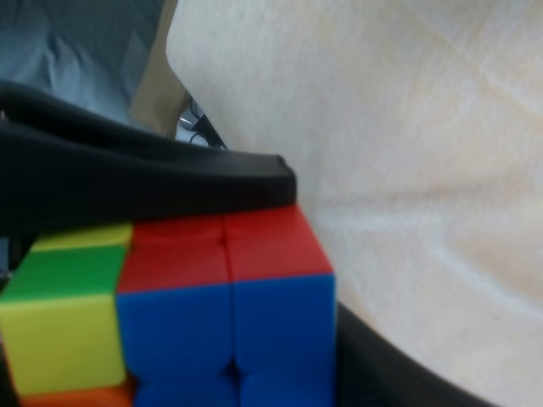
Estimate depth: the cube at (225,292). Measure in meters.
0.088m
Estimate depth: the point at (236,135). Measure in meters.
0.371m
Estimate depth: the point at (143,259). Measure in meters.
0.094m
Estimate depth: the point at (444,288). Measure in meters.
0.311m
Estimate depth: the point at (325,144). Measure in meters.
0.332m
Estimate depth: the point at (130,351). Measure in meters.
0.089m
